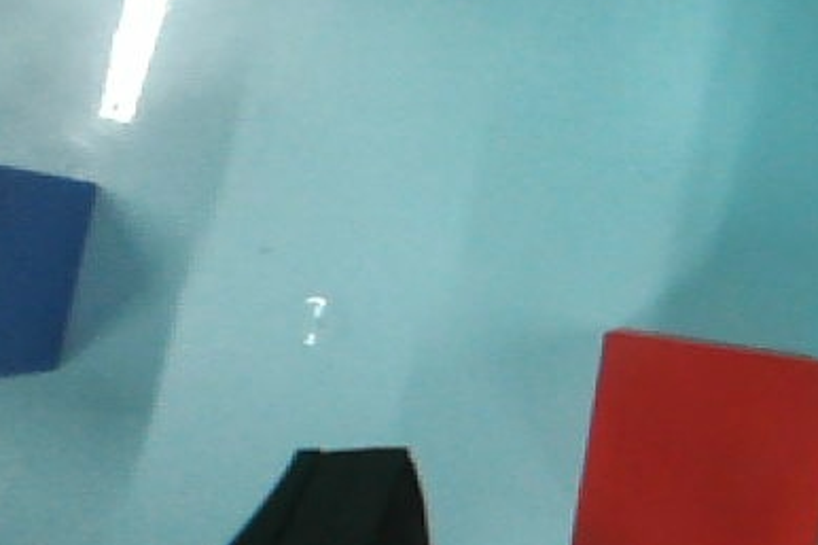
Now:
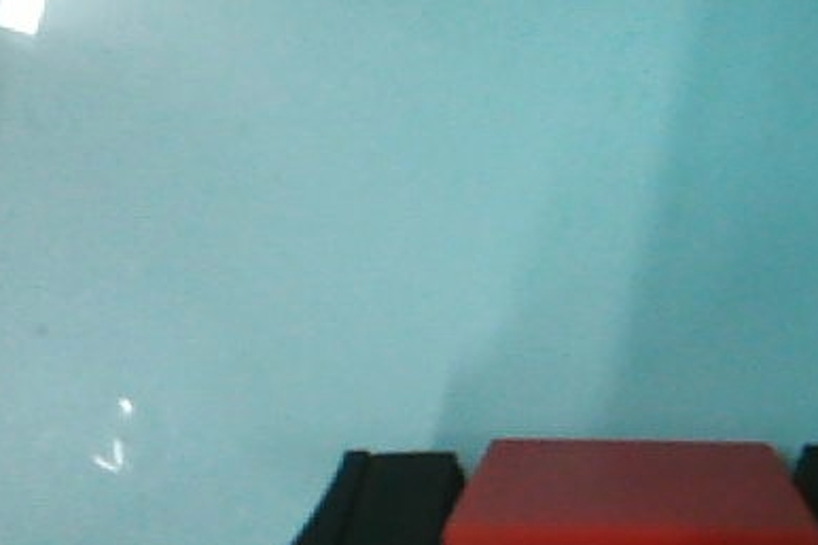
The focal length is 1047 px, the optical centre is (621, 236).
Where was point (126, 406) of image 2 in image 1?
[319, 301]
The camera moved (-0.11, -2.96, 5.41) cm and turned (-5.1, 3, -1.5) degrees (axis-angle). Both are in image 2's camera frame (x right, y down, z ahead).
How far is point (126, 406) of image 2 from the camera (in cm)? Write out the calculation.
Same point in image 1: (319, 301)
Lens distortion: small
Without the rotation = (319, 301) rotated by (5.1, -3, 1.5) degrees = (259, 199)
Shift in y = 199 − 406 = -207 px
Pixels from centre = 199 − 236 = -37 px
Depth = (focal length × move down − pixels from centre × move ahead) ÷ shift = (1047 × (-2.96) − (-37) × 5.41) ÷ (-207) = (-3099.12 − (-200.17)) ÷ (-207) = -2898.95 ÷ (-207) = 14.0 cm
